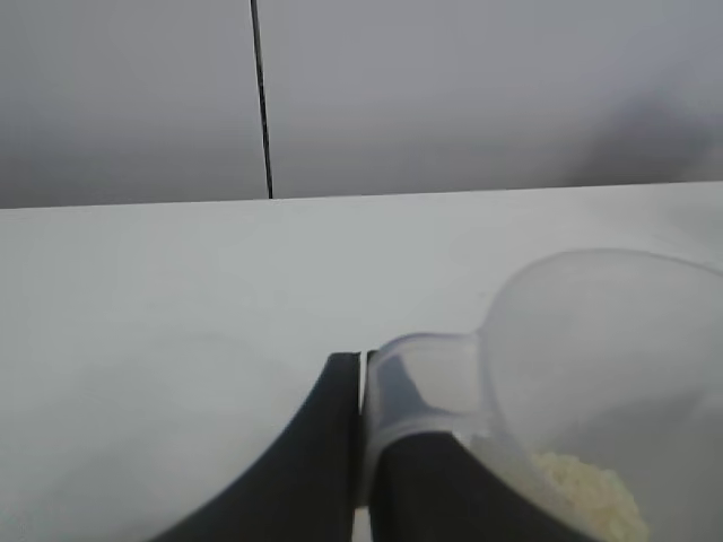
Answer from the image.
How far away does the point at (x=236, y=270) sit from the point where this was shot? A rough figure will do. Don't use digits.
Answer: thirty-three centimetres
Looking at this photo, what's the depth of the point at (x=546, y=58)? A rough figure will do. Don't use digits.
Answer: forty-one centimetres
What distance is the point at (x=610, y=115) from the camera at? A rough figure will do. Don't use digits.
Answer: forty-five centimetres
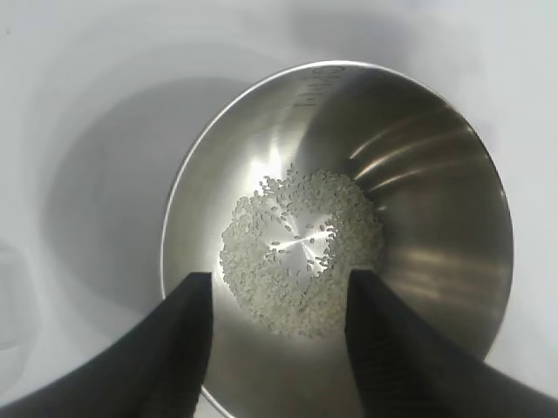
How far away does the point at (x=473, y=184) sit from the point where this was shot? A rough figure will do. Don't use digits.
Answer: twenty-seven centimetres
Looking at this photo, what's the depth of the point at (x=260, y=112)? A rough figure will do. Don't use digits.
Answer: twenty-seven centimetres
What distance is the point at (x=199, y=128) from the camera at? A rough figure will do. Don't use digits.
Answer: thirty-one centimetres
